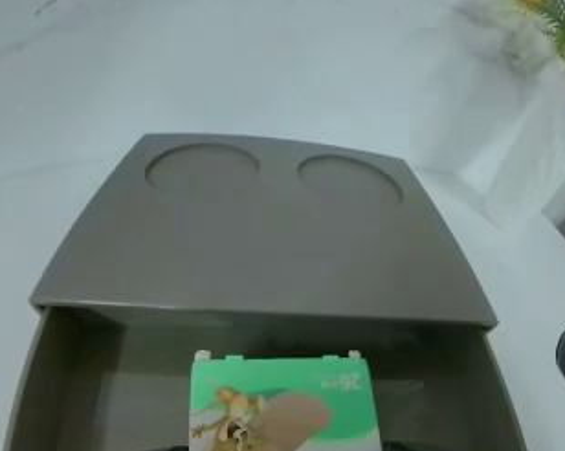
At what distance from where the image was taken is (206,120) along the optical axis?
0.299 metres

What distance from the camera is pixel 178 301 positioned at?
0.352 feet

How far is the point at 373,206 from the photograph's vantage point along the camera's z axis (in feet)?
0.590

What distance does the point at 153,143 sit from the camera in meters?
0.218

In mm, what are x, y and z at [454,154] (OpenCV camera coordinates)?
(233, -110, 363)

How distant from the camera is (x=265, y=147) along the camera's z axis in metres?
0.226

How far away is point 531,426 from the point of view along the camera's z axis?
11.2 centimetres

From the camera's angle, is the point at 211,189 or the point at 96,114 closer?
the point at 211,189

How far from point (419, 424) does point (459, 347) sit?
51 millimetres

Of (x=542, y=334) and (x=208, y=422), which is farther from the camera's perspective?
(x=542, y=334)

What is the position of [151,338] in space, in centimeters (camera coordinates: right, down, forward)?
(-7.1, 5.6, 13.1)

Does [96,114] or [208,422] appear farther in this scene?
[96,114]

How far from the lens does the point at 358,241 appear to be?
0.150m

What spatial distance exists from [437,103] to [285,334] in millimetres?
331

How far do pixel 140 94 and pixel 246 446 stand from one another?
31.5cm

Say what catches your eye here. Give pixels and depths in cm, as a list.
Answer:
- grey-brown container [254,228]: 14.8 cm

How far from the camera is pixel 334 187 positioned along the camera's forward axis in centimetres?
19.1

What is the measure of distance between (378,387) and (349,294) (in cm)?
5.8
